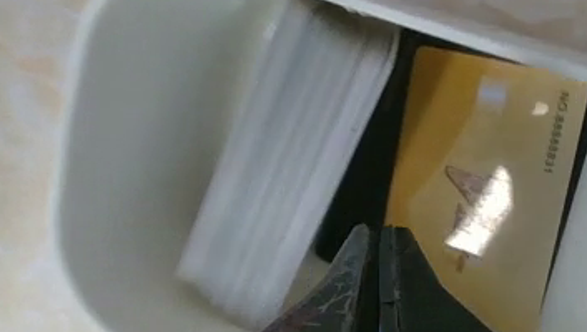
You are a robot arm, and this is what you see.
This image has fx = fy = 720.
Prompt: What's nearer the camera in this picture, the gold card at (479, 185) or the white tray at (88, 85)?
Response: white tray

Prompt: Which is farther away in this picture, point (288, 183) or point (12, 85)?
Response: point (12, 85)

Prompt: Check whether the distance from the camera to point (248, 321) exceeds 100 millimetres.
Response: yes

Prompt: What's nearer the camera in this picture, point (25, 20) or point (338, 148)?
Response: point (338, 148)

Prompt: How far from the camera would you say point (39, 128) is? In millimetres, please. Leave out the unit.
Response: 296

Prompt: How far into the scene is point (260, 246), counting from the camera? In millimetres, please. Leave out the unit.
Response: 198

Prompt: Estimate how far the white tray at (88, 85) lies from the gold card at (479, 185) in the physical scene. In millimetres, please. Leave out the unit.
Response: 114

